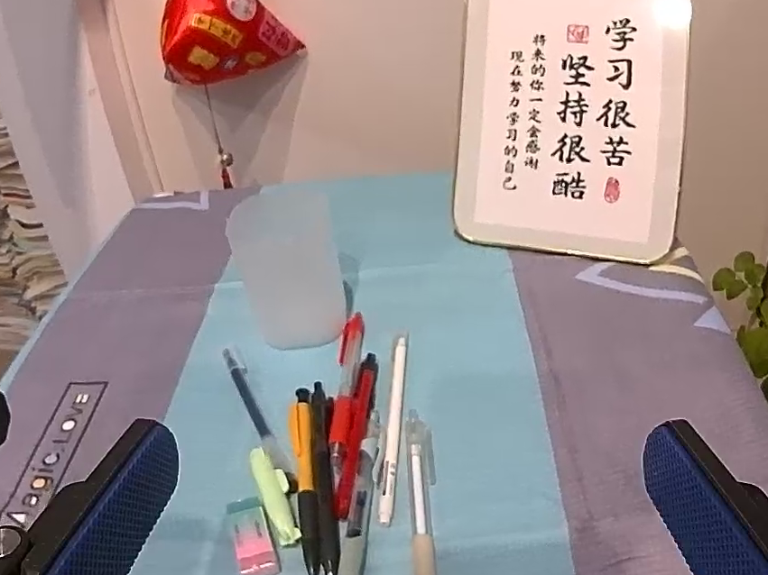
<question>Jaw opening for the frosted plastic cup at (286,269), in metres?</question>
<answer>0.069m</answer>
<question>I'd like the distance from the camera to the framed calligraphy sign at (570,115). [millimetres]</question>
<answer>Looks like 434mm.</answer>
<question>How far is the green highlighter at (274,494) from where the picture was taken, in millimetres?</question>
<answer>Maybe 281mm.</answer>
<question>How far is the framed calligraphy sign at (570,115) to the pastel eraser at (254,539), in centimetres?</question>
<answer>I get 38.3cm.</answer>
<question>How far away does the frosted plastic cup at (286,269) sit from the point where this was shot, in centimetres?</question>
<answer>Roughly 35.4cm.</answer>
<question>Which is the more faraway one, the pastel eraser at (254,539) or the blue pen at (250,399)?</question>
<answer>The blue pen is further away.</answer>
